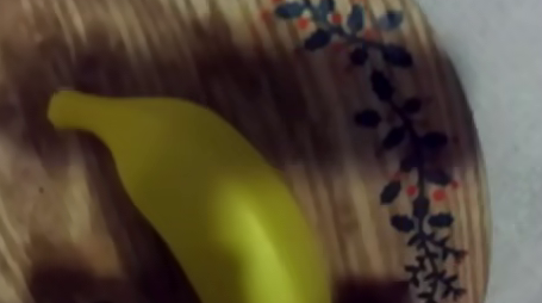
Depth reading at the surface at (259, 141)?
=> 14 cm
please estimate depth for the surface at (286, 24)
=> 14 cm
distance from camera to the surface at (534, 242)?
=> 16 cm
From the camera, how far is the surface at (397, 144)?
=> 14 cm
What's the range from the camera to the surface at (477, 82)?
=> 14 cm
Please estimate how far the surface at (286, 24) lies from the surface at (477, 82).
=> 7 cm
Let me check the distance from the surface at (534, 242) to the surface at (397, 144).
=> 8 cm
